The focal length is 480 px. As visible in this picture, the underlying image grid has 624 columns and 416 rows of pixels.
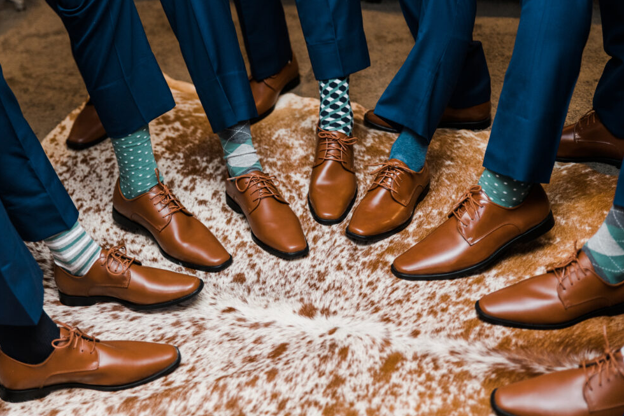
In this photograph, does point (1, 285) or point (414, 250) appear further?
point (414, 250)

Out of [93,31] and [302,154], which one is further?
[302,154]

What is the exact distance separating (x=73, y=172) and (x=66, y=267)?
0.52 m

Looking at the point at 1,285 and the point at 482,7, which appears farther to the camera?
the point at 482,7

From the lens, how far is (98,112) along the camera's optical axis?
122 cm

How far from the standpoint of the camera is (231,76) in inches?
49.8

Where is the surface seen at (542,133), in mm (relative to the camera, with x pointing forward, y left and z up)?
(981, -468, 151)

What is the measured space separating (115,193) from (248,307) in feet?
1.66

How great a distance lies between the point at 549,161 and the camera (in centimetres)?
101

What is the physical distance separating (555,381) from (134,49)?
1159 mm

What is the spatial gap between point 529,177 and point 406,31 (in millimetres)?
1651

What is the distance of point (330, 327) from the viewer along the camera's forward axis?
1037mm

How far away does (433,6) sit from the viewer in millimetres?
1173

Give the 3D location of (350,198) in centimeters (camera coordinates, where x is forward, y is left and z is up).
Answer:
(130, -10, 3)

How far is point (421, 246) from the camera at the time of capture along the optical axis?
1.11 m

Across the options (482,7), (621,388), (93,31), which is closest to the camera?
(621,388)

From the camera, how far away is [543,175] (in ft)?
3.33

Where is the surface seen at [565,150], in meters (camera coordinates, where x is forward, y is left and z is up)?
(1.34, -0.70, 0.16)

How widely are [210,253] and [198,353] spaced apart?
0.28 m

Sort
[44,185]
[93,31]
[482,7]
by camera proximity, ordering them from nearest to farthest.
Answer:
[44,185], [93,31], [482,7]

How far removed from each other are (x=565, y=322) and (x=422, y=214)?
440 mm

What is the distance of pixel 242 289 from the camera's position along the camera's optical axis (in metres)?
1.20

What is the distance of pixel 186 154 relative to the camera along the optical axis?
4.97ft
